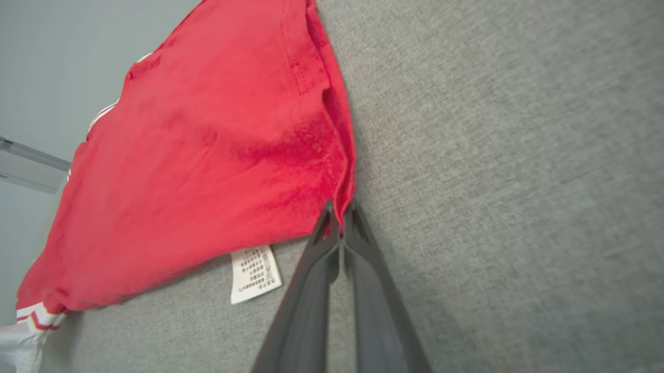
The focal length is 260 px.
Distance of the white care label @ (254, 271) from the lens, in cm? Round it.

11

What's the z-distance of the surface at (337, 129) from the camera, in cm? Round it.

10

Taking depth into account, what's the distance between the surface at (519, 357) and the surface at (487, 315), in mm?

13

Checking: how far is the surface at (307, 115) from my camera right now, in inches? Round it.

4

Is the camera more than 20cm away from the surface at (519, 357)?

no

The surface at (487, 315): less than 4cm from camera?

no

